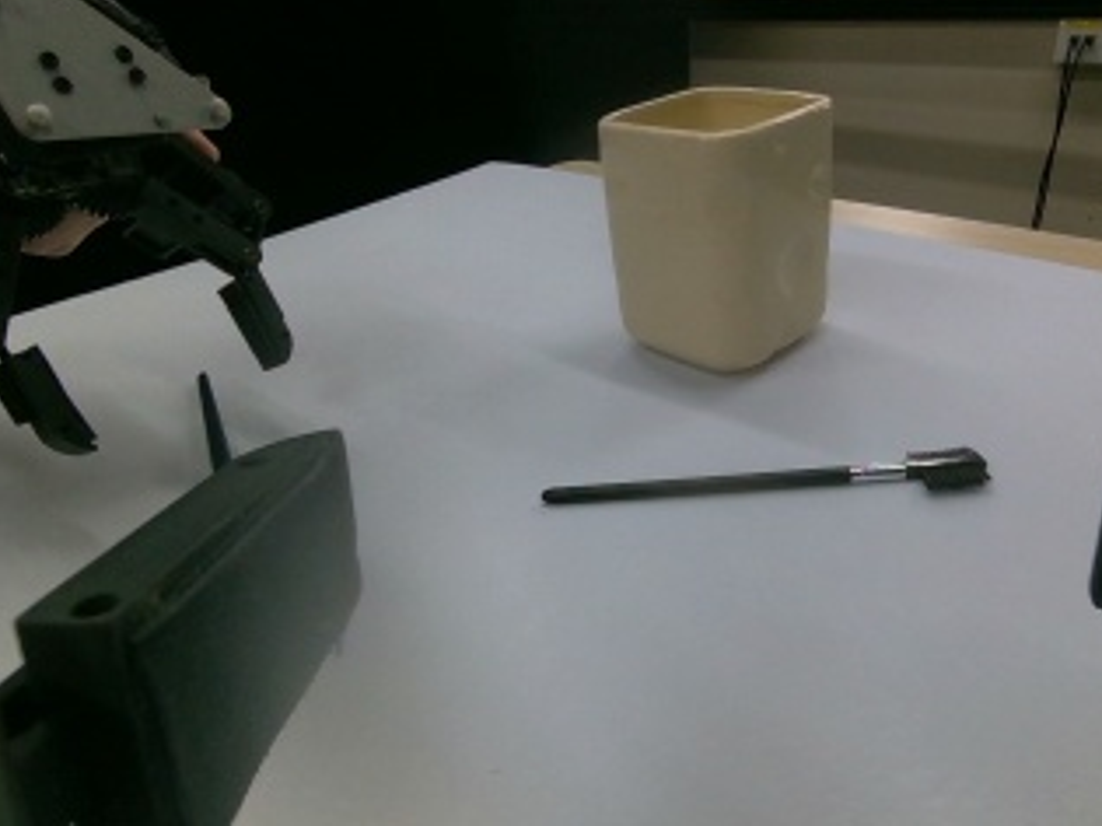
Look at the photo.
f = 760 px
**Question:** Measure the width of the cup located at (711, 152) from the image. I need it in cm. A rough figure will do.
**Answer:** about 10 cm

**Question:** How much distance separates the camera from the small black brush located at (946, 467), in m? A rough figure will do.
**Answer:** about 0.27 m

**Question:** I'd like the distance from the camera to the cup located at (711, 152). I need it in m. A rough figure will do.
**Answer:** about 0.29 m

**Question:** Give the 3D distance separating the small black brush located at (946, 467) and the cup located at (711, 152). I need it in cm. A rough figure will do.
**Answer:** about 15 cm

